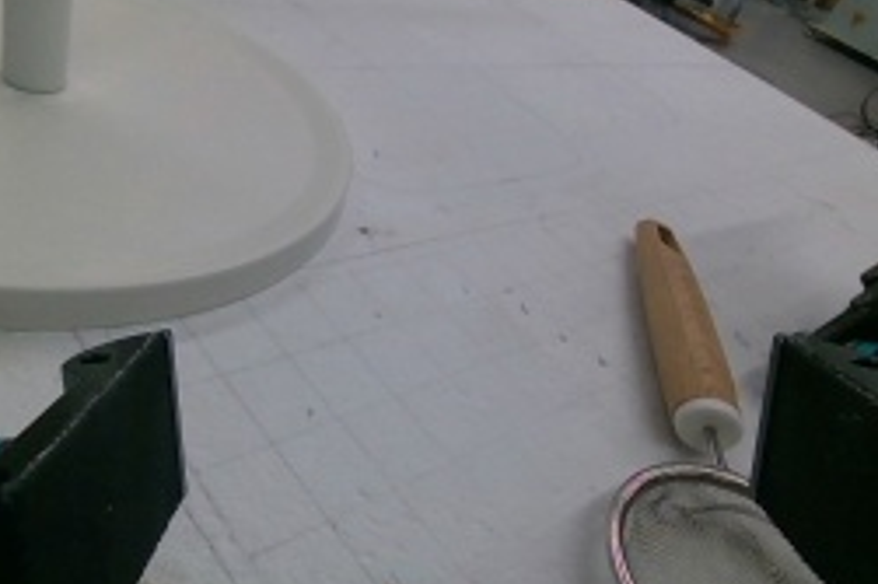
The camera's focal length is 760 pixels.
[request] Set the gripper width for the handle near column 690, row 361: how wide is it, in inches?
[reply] Around 0.8 inches across.
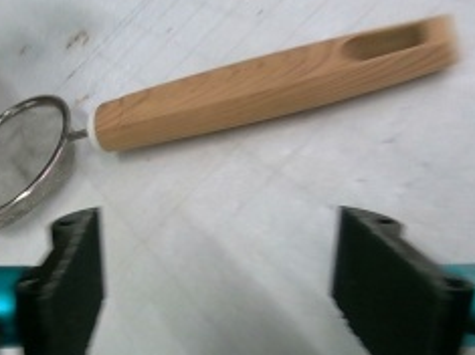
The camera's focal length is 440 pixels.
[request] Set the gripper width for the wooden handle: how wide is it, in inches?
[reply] Around 0.8 inches across.
